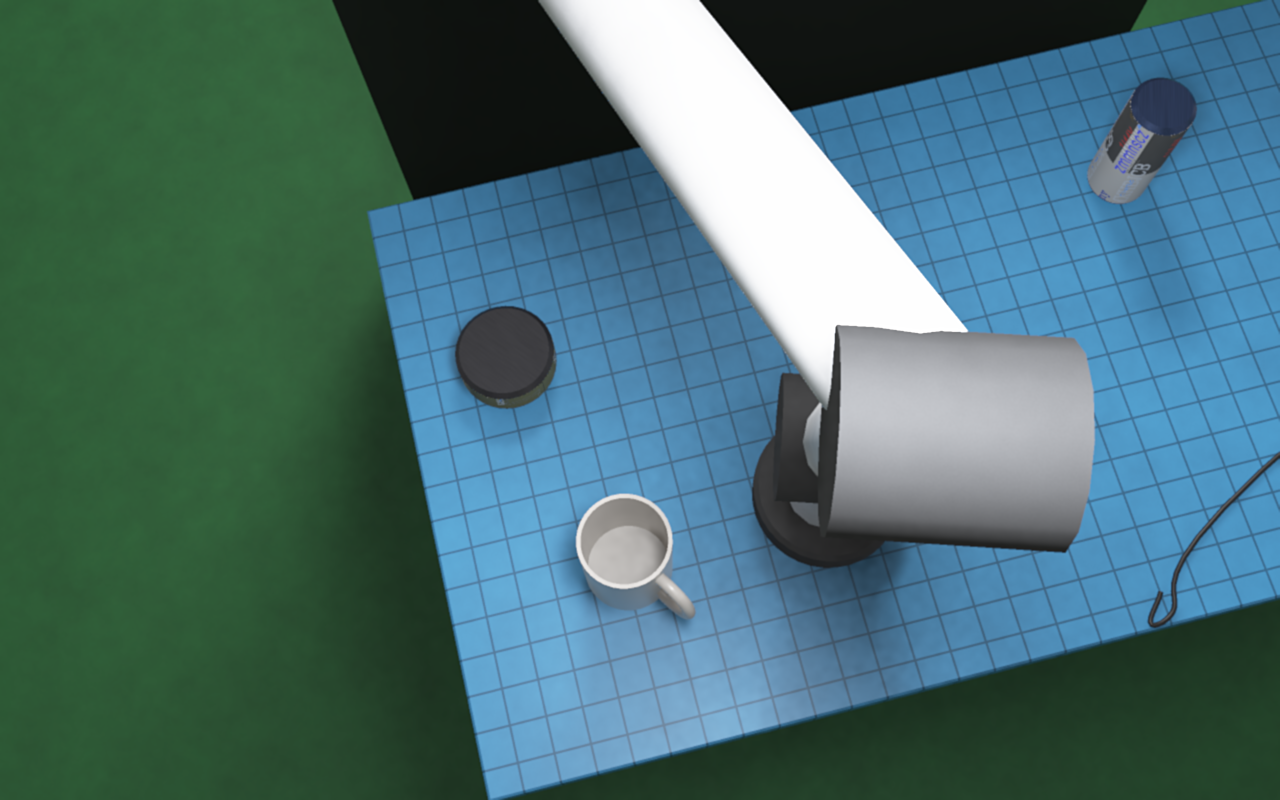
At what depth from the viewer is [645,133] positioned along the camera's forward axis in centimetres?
71.7

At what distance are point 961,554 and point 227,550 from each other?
45.14 inches

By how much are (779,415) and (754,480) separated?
0.455ft

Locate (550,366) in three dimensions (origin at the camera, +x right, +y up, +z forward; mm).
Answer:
(-76, 29, 1170)

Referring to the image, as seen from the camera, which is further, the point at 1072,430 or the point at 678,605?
the point at 678,605

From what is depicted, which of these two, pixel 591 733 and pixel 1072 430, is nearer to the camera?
pixel 1072 430

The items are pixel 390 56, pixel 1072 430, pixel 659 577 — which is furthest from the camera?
pixel 390 56

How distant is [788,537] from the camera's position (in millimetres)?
1116

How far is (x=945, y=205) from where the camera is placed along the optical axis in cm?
124.2

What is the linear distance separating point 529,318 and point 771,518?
269 mm

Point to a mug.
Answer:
(630,555)

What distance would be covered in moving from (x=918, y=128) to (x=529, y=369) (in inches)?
16.84

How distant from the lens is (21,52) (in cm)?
217.4

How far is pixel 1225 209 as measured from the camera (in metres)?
1.233

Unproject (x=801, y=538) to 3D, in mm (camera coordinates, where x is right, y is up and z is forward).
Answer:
(131, -112, 1115)

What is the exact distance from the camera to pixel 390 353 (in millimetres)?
2001

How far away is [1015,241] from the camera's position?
48.39 inches

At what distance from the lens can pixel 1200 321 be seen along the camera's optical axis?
1.201m
